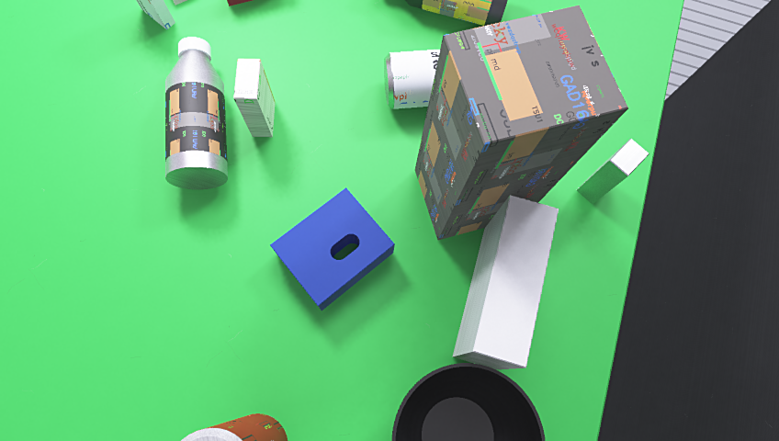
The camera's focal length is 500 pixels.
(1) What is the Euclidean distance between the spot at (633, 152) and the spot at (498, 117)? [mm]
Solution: 204
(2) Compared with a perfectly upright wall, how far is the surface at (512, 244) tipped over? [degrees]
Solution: 90
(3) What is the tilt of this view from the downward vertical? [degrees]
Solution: 18
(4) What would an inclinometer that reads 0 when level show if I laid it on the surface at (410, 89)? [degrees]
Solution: 52
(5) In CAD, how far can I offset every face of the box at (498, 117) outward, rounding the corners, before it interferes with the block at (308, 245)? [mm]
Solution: 44
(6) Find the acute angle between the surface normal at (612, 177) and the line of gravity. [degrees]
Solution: 90
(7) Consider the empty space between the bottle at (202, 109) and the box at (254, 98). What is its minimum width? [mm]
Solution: 20
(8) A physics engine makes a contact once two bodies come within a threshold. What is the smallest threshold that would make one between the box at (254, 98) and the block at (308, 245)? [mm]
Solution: 98
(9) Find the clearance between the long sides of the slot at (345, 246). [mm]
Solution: 15
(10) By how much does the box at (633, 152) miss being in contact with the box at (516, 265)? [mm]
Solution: 76
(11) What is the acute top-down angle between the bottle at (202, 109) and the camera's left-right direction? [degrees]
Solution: 82
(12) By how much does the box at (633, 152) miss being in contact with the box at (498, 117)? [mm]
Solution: 58
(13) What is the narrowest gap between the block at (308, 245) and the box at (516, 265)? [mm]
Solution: 76
